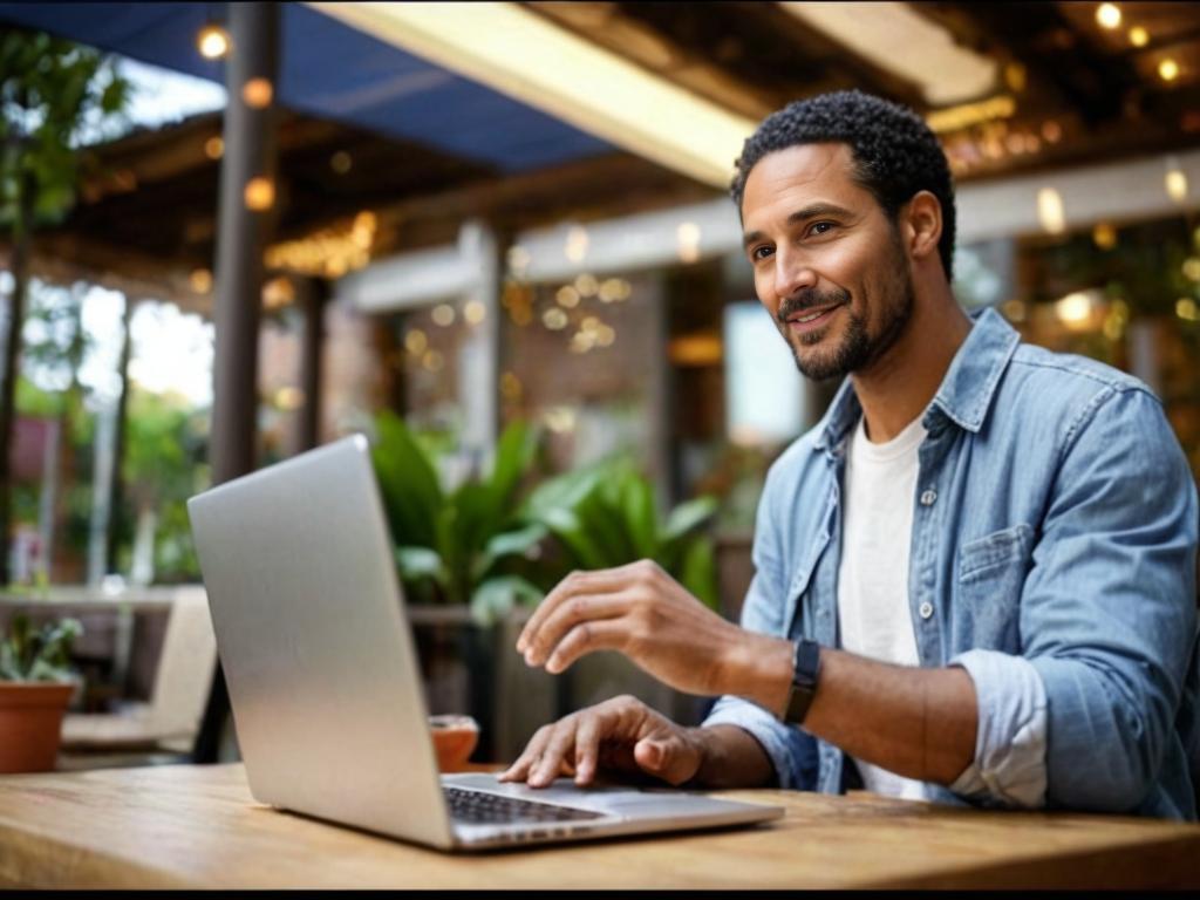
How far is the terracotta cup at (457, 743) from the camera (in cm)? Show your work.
Opposite edges: (454, 714), (454, 772)
Physical size: about 7.0 cm
Apparent size = 772 - 714 = 58 px
Focal length: about 1300 px
Depth = focal length * physical size / apparent size = 1300 * 7.0 / 58 = 156.9 cm
